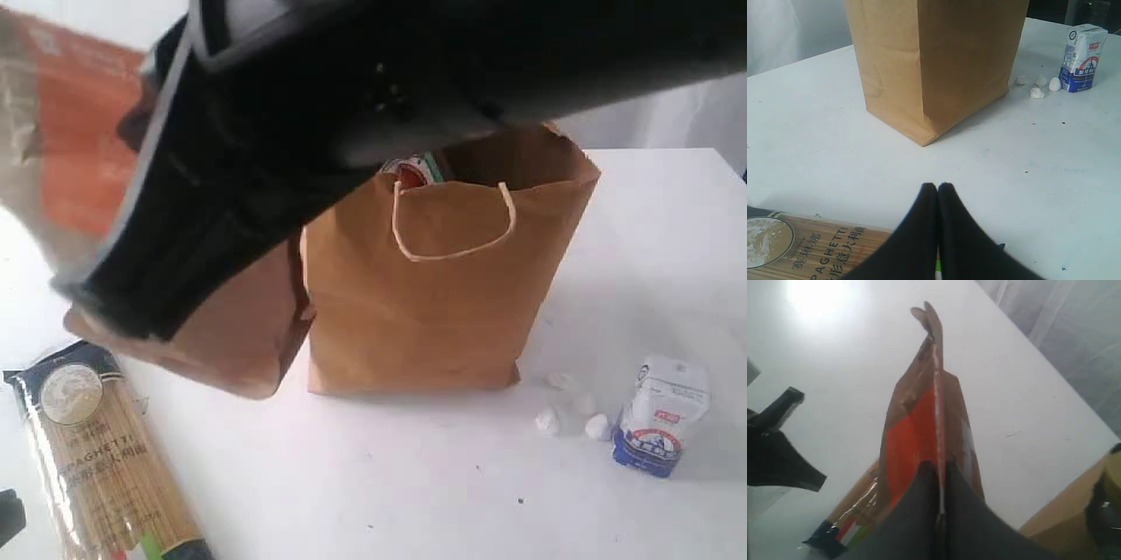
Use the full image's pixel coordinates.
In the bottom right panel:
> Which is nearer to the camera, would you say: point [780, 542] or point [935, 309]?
point [780, 542]
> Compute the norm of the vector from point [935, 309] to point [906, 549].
approx. 93.3 cm
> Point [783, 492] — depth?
approx. 47.7 cm
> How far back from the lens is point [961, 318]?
approx. 91.9 cm
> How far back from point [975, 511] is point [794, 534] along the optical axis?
approx. 36.1 cm
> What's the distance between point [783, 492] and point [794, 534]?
approx. 7.3 cm
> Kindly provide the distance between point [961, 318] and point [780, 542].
approx. 75.8 cm
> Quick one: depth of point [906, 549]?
approx. 6.2 cm
